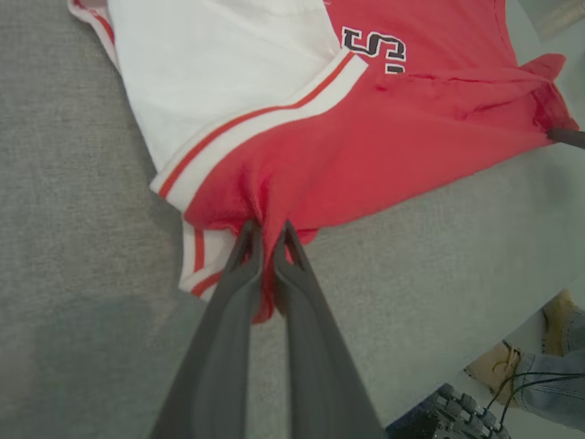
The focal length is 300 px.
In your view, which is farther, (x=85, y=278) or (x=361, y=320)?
(x=361, y=320)

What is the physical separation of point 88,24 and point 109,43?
0.060ft

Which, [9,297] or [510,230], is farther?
[510,230]

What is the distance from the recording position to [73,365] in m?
0.107

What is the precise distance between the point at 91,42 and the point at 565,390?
93.2cm

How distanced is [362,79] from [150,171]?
0.148 m

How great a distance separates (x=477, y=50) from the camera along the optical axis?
1.012 feet

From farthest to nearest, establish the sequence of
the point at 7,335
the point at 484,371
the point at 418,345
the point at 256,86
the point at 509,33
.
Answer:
the point at 484,371 > the point at 509,33 > the point at 418,345 > the point at 256,86 > the point at 7,335

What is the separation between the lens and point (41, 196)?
0.107 meters

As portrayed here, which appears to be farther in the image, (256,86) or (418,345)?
(418,345)

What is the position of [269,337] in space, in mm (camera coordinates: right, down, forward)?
(-12, 60, 152)

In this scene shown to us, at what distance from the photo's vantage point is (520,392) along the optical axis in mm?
707

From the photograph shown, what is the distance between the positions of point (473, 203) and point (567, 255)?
20.1 centimetres

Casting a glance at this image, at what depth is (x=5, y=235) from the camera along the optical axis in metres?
0.100

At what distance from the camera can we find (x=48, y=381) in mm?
102

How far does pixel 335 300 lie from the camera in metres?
0.175

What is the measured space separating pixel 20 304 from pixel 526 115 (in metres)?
0.440

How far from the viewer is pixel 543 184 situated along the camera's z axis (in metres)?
0.344

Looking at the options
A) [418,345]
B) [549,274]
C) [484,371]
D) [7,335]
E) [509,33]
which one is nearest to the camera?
[7,335]

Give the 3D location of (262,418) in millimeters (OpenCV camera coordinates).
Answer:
(-15, 100, 149)

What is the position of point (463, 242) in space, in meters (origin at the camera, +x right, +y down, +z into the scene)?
(0.132, 0.018, 0.245)

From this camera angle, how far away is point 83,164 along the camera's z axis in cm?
11.7

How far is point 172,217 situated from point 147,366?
6.5cm
